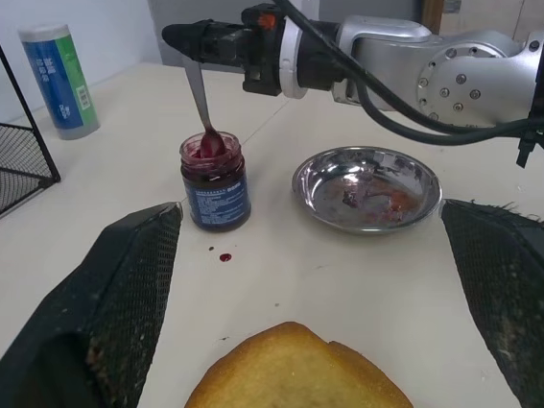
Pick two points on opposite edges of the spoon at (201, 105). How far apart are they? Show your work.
Physical span ≈ 8.3 cm
Opposite edges: (189, 58), (214, 156)
Span in pixels = √((214 - 189)² + (156 - 58)²) = 101 px
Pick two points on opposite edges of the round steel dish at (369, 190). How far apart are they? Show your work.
Physical span ≈ 13.7 cm
Opposite edges: (293, 190), (440, 190)
Span in pixels = 440 - 293 = 147 px
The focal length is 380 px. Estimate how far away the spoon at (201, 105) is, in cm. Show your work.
Depth = focal length × physical span / span in pixels = 380 × 8.3 / 101 = 31.2 cm
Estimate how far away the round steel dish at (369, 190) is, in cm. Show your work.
Depth = focal length × physical span / span in pixels = 380 × 13.7 / 147 = 35.4 cm
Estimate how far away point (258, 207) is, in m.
0.377
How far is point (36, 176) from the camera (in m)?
0.438
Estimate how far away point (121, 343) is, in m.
0.065
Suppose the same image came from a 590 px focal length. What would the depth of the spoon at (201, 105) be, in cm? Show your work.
Depth = focal length × physical span / span in pixels = 590 × 8.3 / 101 = 48.5 cm
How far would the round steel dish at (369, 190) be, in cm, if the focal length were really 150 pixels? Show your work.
Depth = focal length × physical span / span in pixels = 150 × 13.7 / 147 = 14.0 cm
